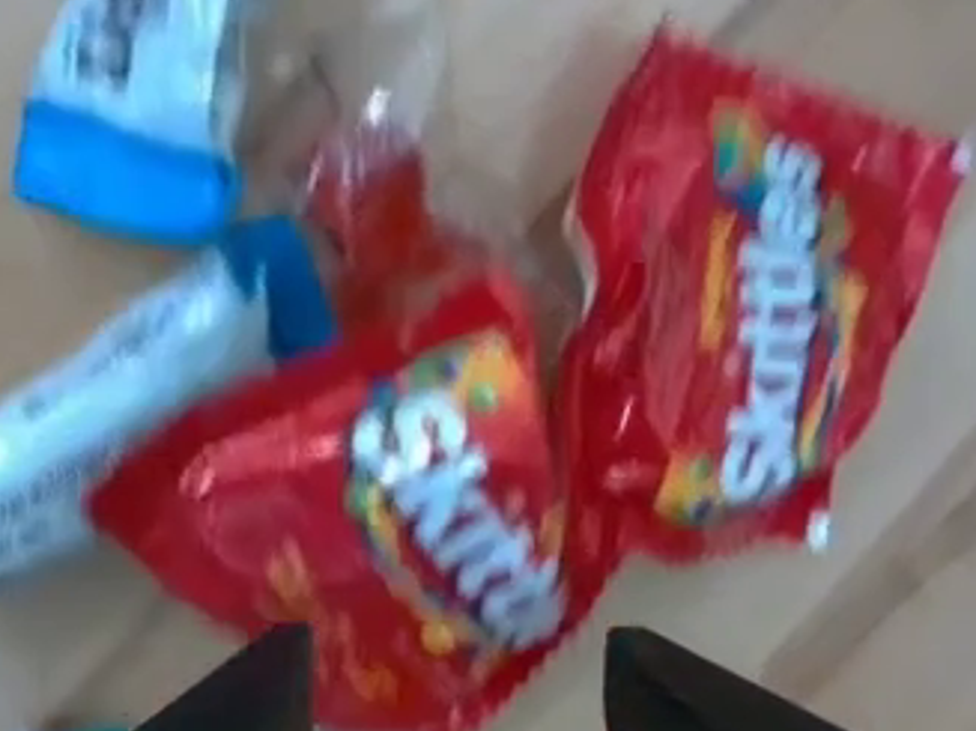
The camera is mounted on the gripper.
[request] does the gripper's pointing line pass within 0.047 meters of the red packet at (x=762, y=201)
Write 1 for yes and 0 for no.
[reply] 0
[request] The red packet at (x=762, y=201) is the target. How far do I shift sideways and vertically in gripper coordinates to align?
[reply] It's 0.049 meters to the right and 0.048 meters up in the gripper's frame.
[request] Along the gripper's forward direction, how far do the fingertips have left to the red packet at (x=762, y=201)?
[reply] The red packet at (x=762, y=201) is 0.057 meters ahead.
